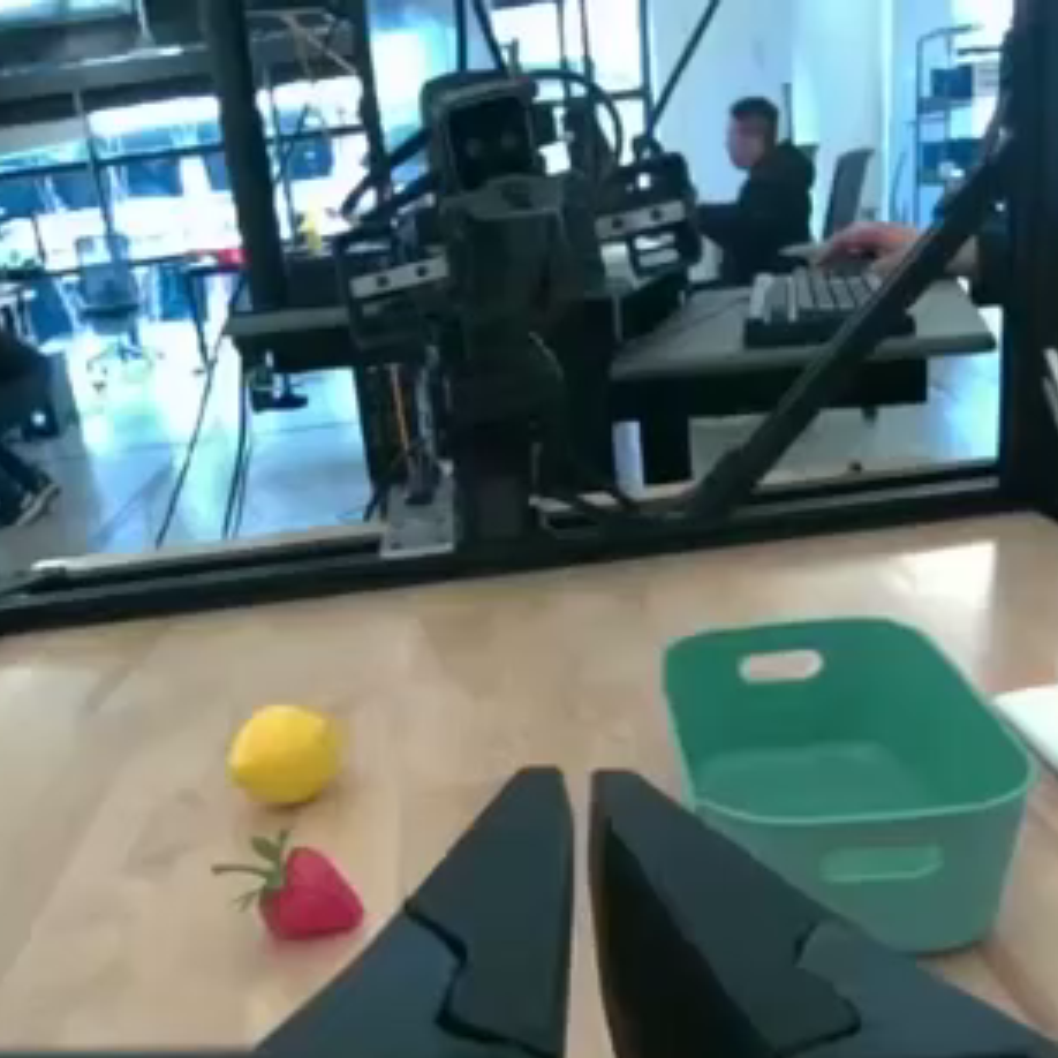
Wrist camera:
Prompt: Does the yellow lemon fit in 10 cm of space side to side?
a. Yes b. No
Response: a.

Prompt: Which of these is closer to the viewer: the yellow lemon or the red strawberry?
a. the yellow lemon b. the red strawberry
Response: b.

